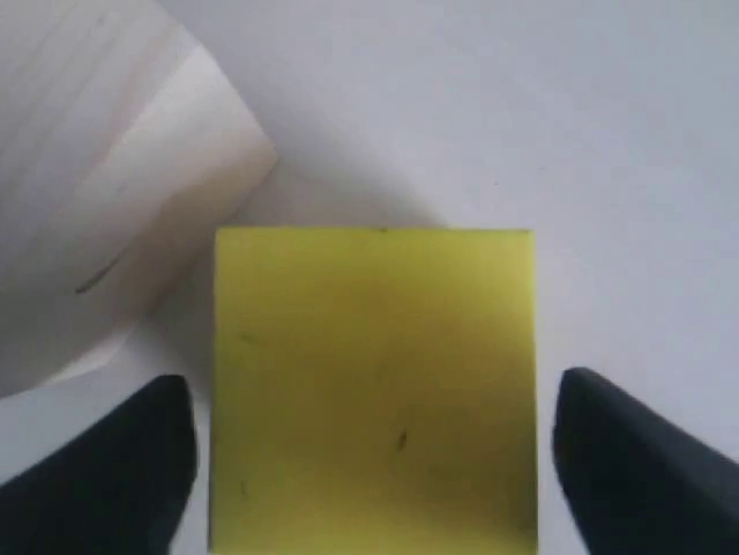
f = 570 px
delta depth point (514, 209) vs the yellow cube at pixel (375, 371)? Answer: 6.6 centimeters
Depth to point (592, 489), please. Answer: 10.3 centimeters
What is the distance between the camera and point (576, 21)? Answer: 17.6 centimeters
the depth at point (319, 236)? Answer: 11.0 centimeters
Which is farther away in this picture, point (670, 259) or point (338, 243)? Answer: point (670, 259)
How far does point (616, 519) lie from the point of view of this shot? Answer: 9.5 centimeters
